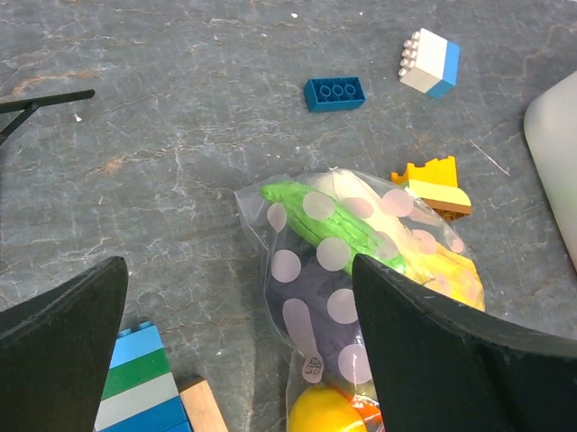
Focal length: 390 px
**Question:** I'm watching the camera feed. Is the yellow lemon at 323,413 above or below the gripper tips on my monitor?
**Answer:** below

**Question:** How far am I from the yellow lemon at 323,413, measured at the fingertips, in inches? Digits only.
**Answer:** 7.7

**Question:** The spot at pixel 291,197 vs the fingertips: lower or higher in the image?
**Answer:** higher

